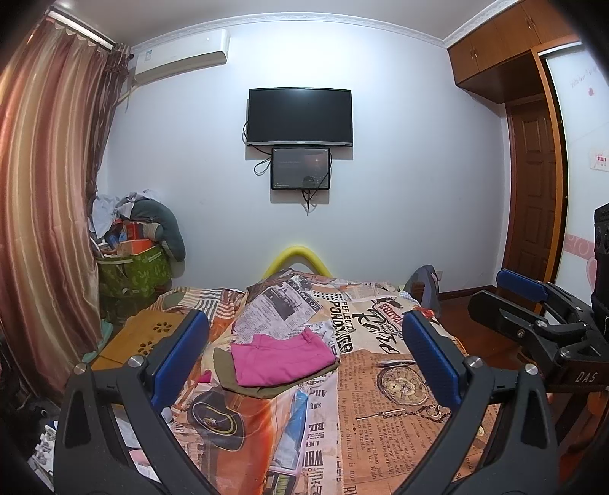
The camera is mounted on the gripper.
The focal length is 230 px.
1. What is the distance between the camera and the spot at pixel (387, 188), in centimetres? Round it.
166 cm
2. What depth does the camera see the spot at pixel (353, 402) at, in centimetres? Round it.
39 cm
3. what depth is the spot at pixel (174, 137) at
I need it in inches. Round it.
58 in
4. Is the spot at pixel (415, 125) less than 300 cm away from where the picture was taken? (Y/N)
Y
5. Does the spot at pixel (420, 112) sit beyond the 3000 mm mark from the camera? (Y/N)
N
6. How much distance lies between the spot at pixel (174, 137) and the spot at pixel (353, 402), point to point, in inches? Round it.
76 in
